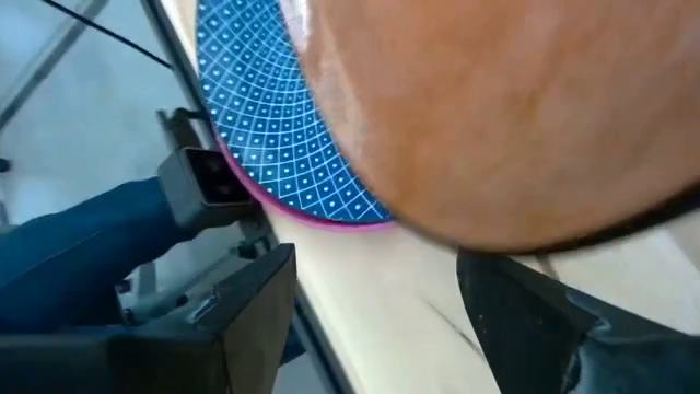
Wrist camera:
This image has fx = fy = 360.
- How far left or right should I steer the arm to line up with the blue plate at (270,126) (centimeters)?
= left: 5.9
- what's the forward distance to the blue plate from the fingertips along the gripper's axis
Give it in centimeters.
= 12.4
